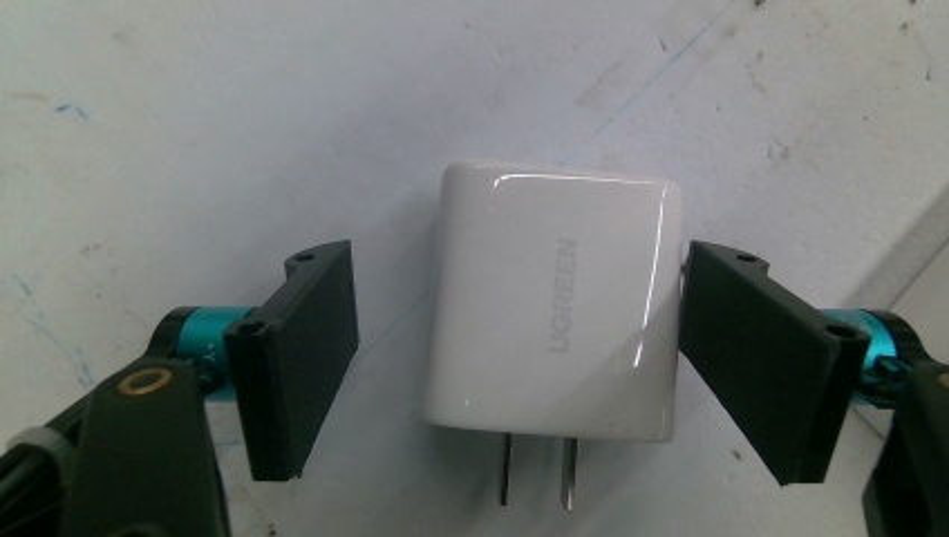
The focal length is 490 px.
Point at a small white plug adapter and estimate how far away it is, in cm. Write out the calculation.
Position in the image: (556, 330)
Endpoints: (433, 328), (676, 344)
Apparent size = √((676 − 433)² + (344 − 328)²) = 244 px
Physical size ≈ 4.2 cm
Distance from the camera = focal length × physical size / apparent size = 490 × 4.2 / 244 = 8.4 cm
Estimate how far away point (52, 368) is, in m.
0.105
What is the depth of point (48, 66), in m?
0.115
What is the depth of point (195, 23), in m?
0.118
